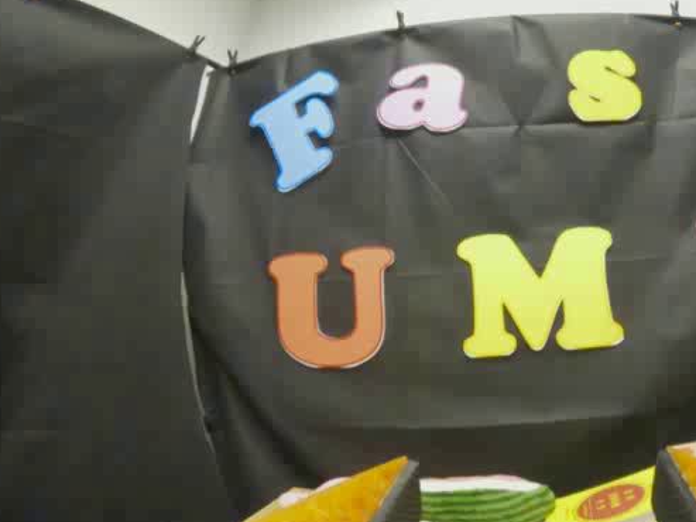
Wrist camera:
| the yellow packet at x=600, y=511 distance from lens | 577 millimetres |
| pixel x=388, y=394 distance from viewpoint | 996 millimetres |
| pixel x=326, y=124 distance to camera | 1213 millimetres |
| Euclidean pixel x=278, y=144–the yellow packet at x=600, y=511 | 1261 millimetres |
| distance camera to pixel x=278, y=144 | 1259 millimetres |
| pixel x=535, y=131 depth (from camera) | 986 millimetres |
| camera depth of pixel x=575, y=45 | 980 millimetres |
